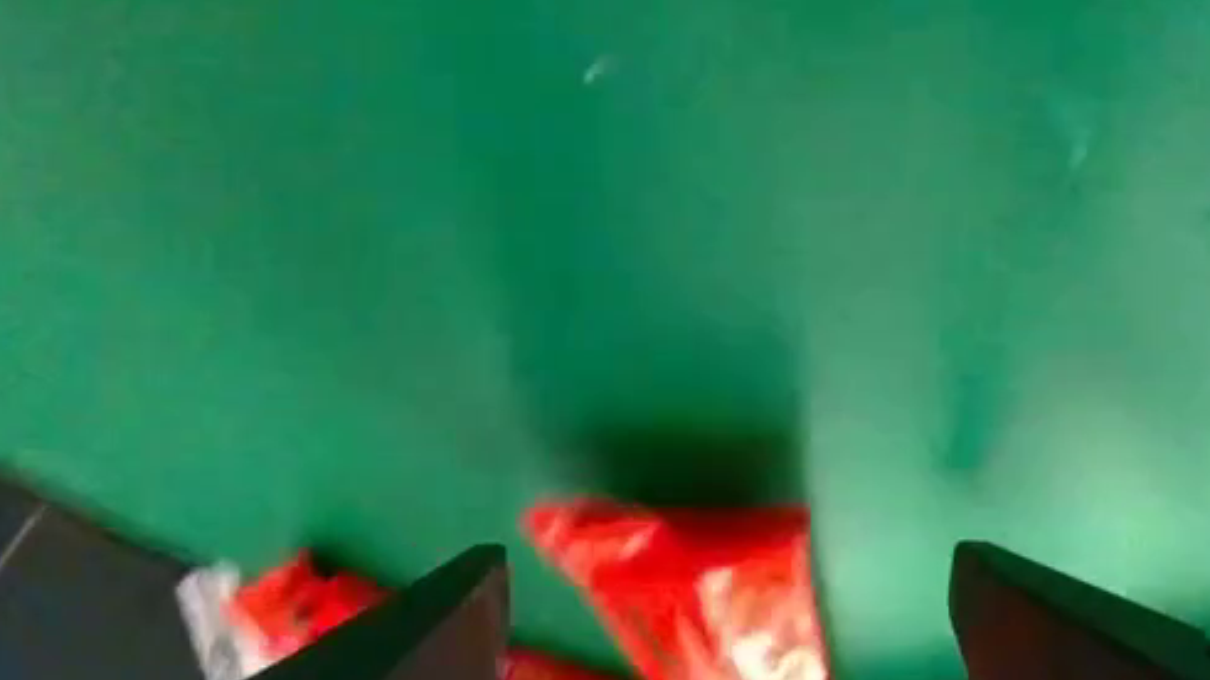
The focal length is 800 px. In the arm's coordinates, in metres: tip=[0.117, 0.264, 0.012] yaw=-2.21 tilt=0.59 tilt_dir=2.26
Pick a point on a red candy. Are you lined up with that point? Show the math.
Red candy: pixel (691, 599)
Going straight down, the gripper lands at: (743, 576)
Error right in the image ≈ -0.007 m
Error up in the image ≈ 0.004 m
Image right, in the arm's axes = (cos(yaw), sin(yaw)) = (cos(-2.21), sin(-2.21)) = (-0.597, -0.803)
Image up, in the arm's axes = (-sin(yaw), cos(yaw)) = (0.803, -0.597)
Move = error right × image right + error up × image up = -0.007 × (-0.597, -0.803) + 0.004 × (0.803, -0.597) = (0.007, 0.003) m
New position = tip + move = (0.117, 0.264) + (0.007, 0.003) = (0.124, 0.267) m
Length of the move = √(0.007² + 0.003²) = 0.008 m
Lined up (within 0.02 m)? 0.008 < 0.02, so yes
